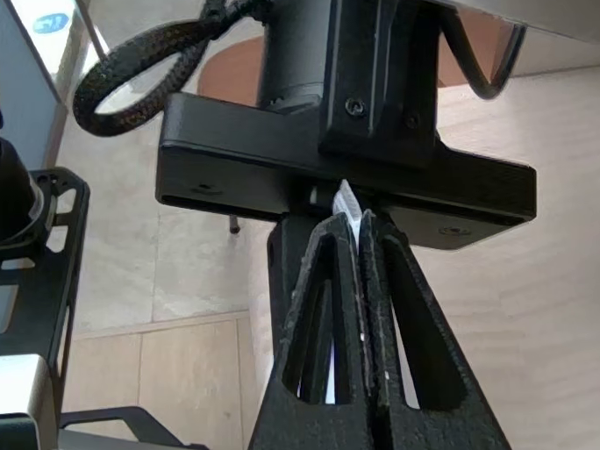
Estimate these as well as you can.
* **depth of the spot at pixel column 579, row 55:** 0.399m.
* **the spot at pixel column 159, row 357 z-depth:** 1.166m.
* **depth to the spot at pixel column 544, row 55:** 0.397m.
